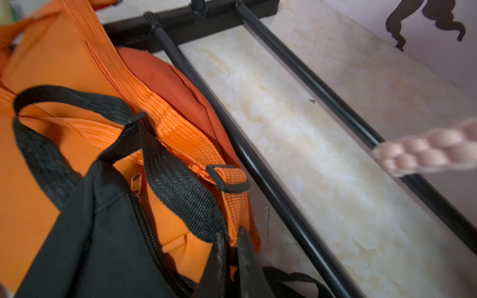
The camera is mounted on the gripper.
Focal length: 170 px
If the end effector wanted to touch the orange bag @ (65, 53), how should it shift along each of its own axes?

Measured from the fingertips in the gripper's frame, the orange bag @ (65, 53) lies 7.1 in left, 3.5 in up and 5.3 in forward.

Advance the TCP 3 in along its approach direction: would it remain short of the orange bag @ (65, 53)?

yes

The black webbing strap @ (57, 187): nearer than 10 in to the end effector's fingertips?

yes

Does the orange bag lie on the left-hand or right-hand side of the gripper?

The side of the gripper that the orange bag is on is the left.

